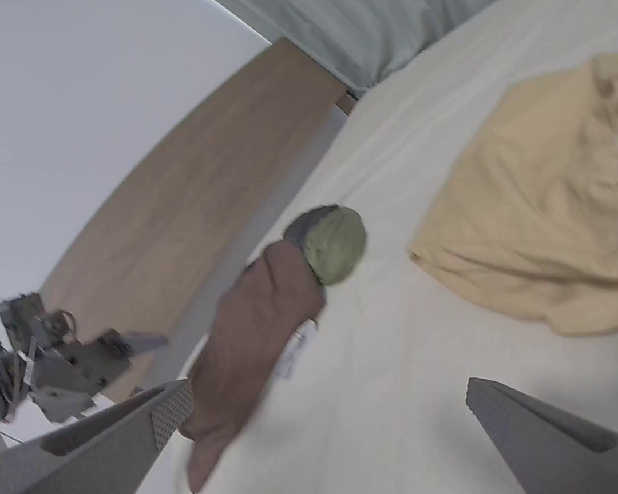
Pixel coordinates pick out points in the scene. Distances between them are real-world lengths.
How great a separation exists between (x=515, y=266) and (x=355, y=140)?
760 millimetres

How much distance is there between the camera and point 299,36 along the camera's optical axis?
1.13 m

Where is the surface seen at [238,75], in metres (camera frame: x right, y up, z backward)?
(-0.285, 0.675, -1.061)

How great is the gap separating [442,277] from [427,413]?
10.9cm

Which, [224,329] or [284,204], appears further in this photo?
[284,204]

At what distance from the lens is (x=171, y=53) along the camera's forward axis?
3.323ft

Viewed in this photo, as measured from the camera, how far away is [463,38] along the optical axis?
2.165ft

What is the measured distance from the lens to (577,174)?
133mm

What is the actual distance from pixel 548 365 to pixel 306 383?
0.845 feet

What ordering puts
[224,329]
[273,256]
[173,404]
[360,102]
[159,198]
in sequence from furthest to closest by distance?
[360,102] → [159,198] → [273,256] → [224,329] → [173,404]

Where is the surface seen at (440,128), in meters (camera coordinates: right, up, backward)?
(0.212, 0.192, -0.432)

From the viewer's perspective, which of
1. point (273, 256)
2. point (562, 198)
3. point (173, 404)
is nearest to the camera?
point (173, 404)

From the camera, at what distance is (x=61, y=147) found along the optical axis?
806mm

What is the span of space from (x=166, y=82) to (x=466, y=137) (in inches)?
43.62

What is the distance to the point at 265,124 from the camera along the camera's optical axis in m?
1.07

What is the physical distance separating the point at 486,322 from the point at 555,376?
0.219 feet

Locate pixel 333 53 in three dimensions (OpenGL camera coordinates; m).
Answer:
(0.099, 0.848, -1.151)

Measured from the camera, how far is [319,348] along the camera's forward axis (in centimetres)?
35.6

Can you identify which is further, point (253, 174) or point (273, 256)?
point (253, 174)

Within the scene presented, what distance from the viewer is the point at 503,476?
0.12m

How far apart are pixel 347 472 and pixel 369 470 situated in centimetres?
2.4

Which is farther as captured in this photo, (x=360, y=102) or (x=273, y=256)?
(x=360, y=102)

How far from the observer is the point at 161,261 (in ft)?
2.80
